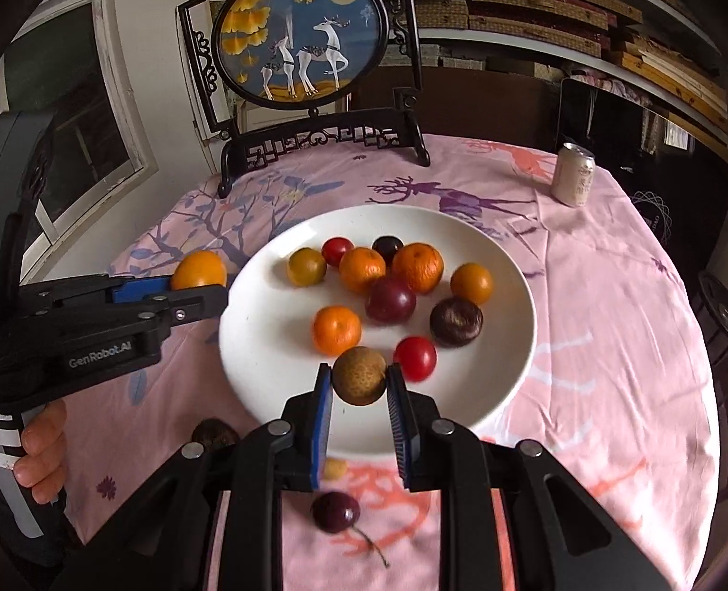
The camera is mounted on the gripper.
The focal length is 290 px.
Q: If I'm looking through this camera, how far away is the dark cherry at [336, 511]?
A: 0.132 m
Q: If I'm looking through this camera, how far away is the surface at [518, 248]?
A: 0.290 m
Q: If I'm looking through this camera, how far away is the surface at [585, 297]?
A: 0.235 m
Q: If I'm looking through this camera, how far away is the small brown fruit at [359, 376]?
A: 0.111 m
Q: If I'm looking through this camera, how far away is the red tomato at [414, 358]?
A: 0.185 m
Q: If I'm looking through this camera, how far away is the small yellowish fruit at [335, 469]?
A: 0.153 m
